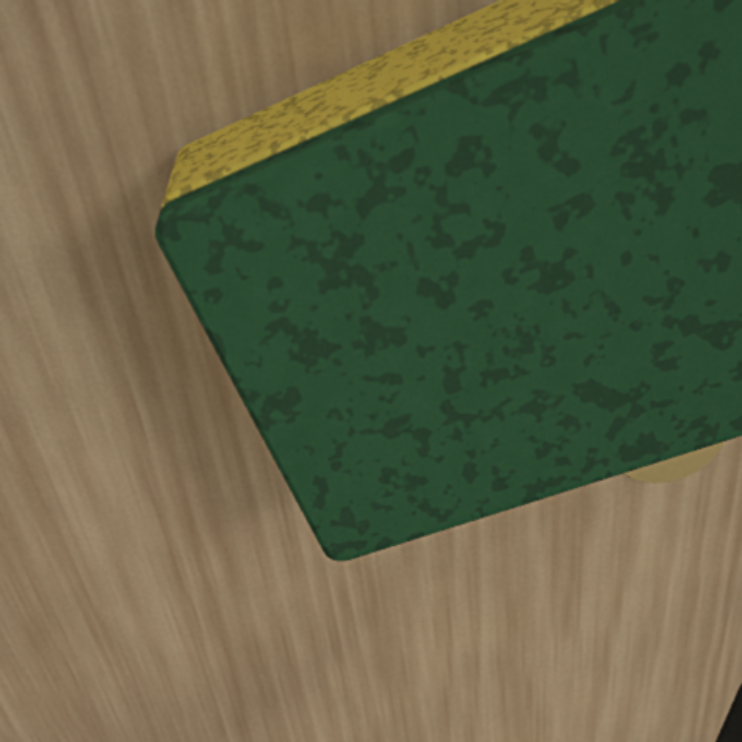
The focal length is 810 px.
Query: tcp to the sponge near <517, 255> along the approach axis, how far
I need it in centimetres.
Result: 2.7
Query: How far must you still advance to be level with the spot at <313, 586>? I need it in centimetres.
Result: 6.2
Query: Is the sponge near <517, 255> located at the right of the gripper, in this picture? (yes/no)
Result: Yes.
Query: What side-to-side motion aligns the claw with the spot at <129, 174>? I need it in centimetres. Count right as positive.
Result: -3.0
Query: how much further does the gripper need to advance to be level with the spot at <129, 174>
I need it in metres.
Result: 0.060
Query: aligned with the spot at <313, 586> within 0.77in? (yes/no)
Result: No.
